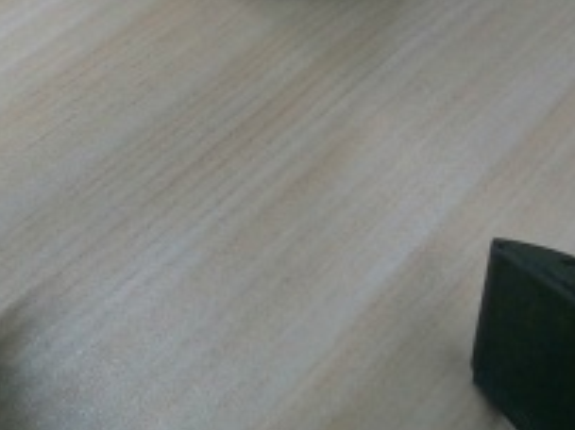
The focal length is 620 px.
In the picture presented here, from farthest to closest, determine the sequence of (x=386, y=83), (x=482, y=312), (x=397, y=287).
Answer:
(x=386, y=83), (x=397, y=287), (x=482, y=312)

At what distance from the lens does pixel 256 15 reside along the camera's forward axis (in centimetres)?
14.5

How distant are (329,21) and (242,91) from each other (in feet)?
0.100

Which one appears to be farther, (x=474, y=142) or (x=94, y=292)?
(x=474, y=142)

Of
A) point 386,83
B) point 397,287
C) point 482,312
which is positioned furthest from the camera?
point 386,83

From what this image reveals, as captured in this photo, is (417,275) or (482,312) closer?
(482,312)

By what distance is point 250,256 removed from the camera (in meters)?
0.114

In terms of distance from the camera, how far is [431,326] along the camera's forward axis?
112 mm

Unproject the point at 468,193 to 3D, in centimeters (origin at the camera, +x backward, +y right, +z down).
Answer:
(-12.8, 3.5, -0.4)

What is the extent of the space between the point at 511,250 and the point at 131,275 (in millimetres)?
61

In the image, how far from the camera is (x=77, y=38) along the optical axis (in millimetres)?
135

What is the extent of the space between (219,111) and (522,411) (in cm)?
7.8

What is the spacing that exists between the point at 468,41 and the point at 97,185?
91 millimetres

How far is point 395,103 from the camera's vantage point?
137mm

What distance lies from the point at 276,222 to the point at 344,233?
0.51 inches

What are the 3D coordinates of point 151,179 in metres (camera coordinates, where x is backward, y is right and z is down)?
(-0.119, -0.027, -0.007)

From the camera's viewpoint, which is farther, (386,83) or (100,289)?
(386,83)

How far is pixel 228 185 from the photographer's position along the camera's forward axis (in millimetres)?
121

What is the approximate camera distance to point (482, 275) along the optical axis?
11.9cm

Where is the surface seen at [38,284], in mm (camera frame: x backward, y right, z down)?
(-104, -44, 12)

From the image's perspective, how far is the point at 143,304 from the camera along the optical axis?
0.106m

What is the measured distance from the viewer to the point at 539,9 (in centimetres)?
15.9
